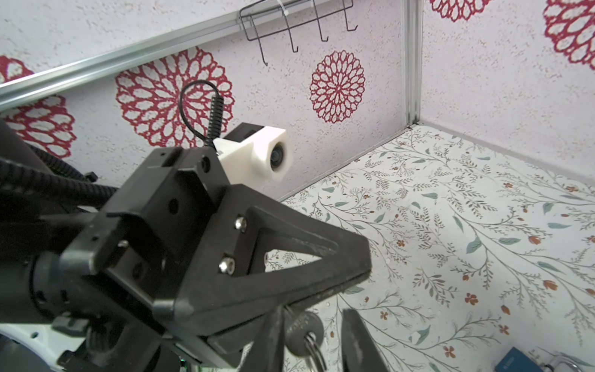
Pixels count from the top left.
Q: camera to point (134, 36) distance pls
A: ~44.3 centimetres
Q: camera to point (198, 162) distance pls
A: ~11.9 centimetres
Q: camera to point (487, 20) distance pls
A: ~49.6 centimetres
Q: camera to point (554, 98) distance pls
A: ~44.9 centimetres
